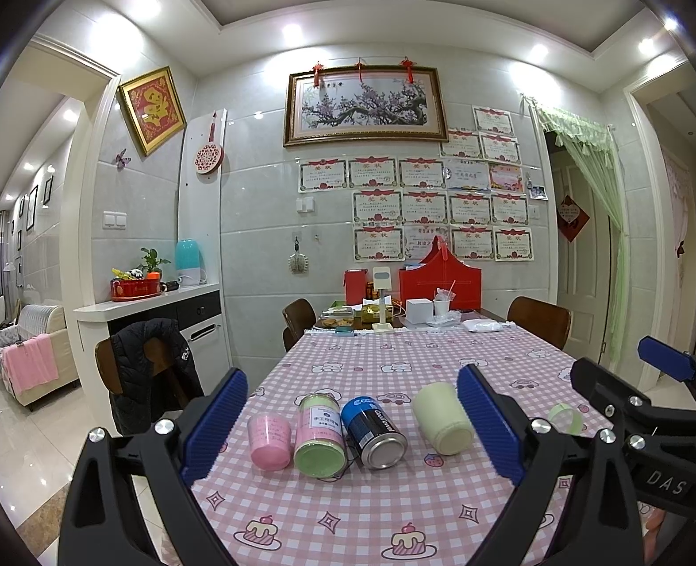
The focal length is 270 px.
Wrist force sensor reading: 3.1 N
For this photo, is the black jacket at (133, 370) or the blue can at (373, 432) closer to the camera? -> The blue can.
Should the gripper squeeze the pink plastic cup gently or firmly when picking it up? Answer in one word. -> Gently
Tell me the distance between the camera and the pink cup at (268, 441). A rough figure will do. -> About 30cm.
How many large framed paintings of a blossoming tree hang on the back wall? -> Just one
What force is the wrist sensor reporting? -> The wrist sensor is reporting a force of 3.1 N.
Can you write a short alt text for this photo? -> A robot's view of a dining table with a few cups and cans on a checked cloth, in a room with certificates on the wall.
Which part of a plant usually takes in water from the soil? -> The roots
